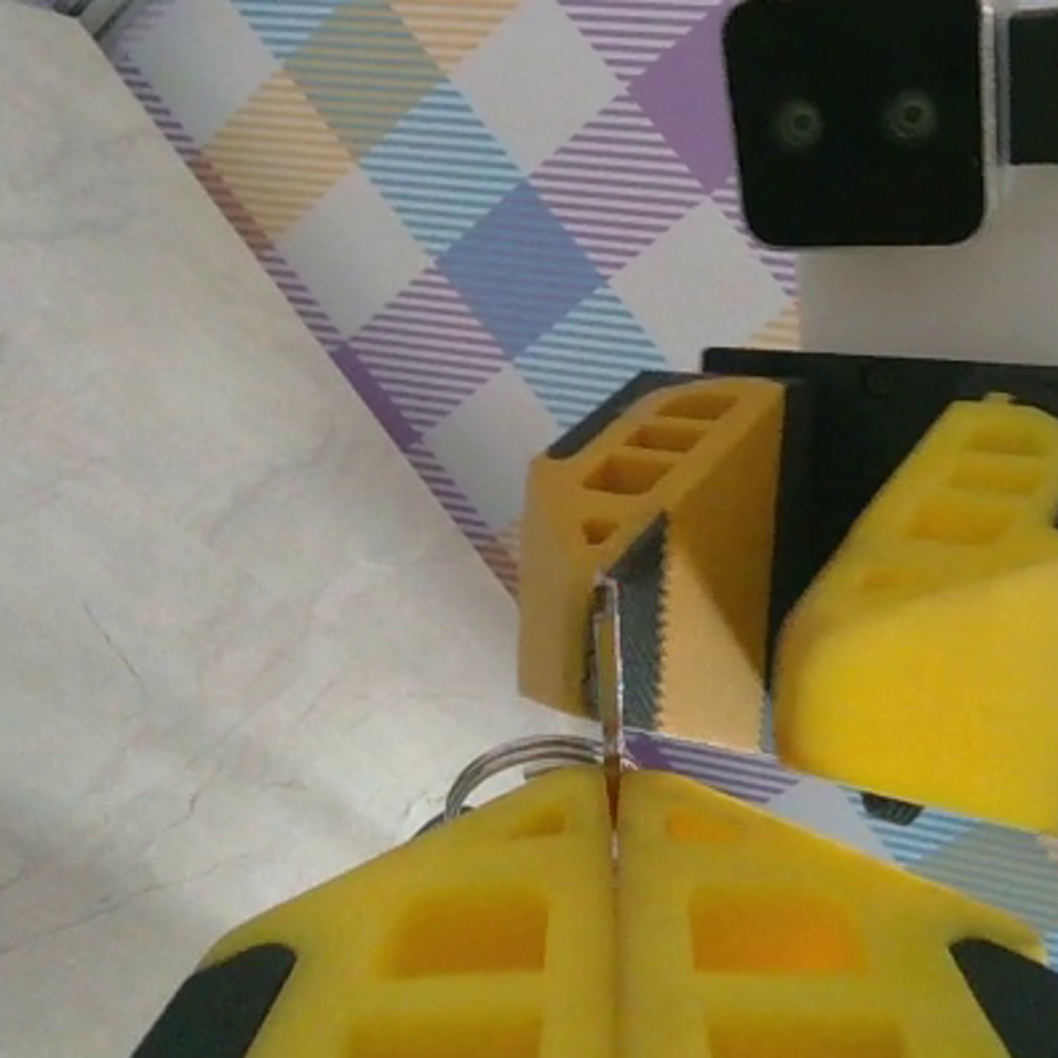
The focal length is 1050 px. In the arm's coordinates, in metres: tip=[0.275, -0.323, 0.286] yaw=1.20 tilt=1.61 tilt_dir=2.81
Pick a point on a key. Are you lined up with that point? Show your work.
Key: at (607, 687)
Where the gripper would land, going straight down: below the image
Gap right in the image ~ -0.004 m
Gap up in the image ~ 0.015 m
Image right, in the arm's axes = (cos(yaw), sin(yaw)) = (cos(1.20), sin(1.20)) = (0.362, 0.932)
Image up, in the arm's axes = (-sin(yaw), cos(yaw)) = (-0.932, 0.362)
Move = gap right * image right + gap up * image up = -0.004 * (0.362, 0.932) + 0.015 * (-0.932, 0.362) = (-0.015, 0.002) m
New position = tip + move = (0.275, -0.323) + (-0.015, 0.002) = (0.260, -0.321) m
Length of the move = sqrt((-0.015)**2 + 0.002**2) = 0.015 m
Lined up (within 0.02 m)? 0.015 < 0.02, so yes
